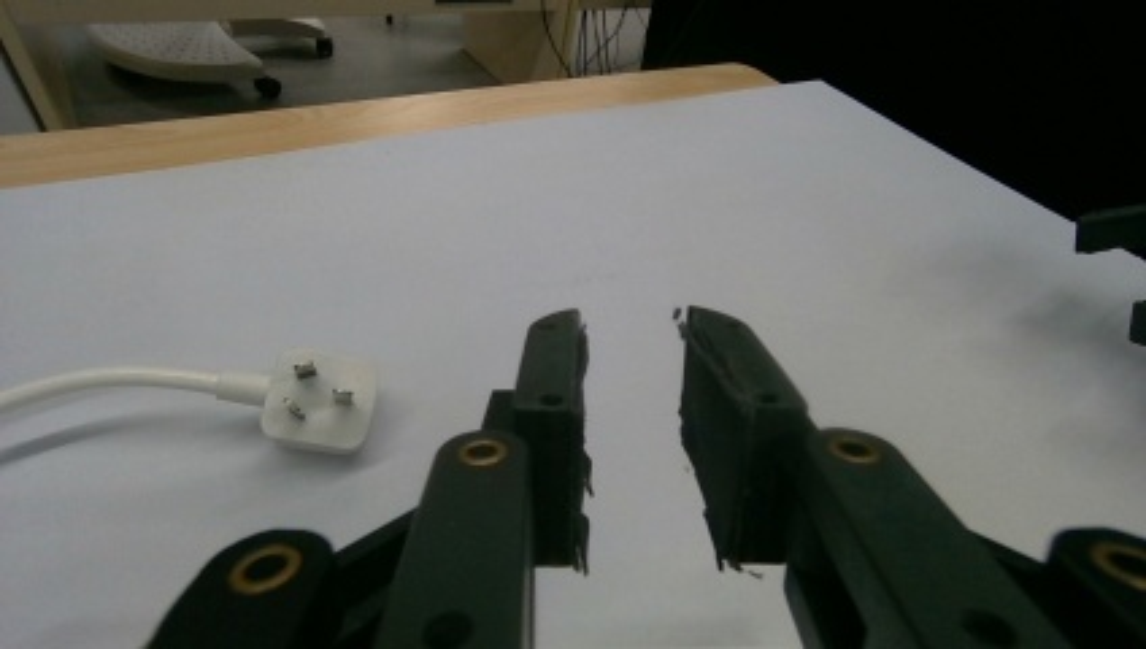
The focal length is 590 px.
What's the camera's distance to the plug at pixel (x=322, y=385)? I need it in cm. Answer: Approximately 21.0 cm.
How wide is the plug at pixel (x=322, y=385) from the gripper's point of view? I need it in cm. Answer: Approximately 3.7 cm.
